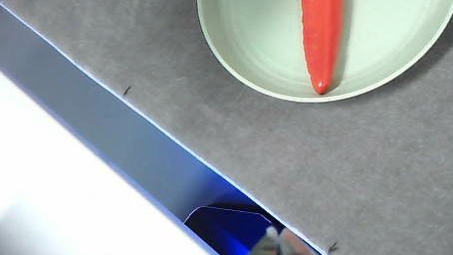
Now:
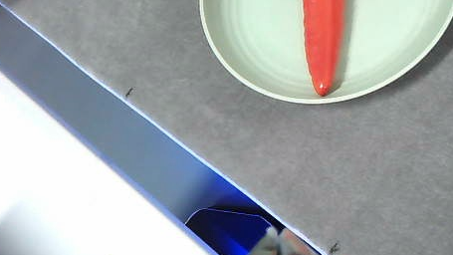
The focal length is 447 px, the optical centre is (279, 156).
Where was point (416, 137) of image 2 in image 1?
[416, 136]
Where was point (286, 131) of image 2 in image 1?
[285, 130]
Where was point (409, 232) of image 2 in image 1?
[409, 231]
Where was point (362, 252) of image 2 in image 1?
[362, 251]
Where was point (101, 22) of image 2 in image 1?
[98, 20]
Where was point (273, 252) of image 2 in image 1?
on the gripper
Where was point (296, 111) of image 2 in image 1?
[295, 109]
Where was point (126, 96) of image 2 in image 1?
[124, 94]
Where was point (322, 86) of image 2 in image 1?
[320, 84]
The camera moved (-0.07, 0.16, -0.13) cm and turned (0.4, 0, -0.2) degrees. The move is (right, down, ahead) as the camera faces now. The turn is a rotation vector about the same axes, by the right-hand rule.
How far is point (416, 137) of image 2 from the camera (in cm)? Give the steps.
Match in image 1: (416, 136)
Lens distortion: small
With the camera's turn undone = (416, 136) rotated by (-0.4, 0, 0.2) degrees = (416, 140)
Shift in y = 140 - 137 = 3 px, too small to triangulate
Estimated depth ≈ 31.9 cm
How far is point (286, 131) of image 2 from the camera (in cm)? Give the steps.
Match in image 1: (285, 130)
Lens distortion: small
With the camera's turn undone = (285, 130) rotated by (-0.4, 0, 0.2) degrees = (285, 133)
Shift in y = 133 - 131 = 2 px, too small to triangulate
Estimated depth ≈ 34.5 cm
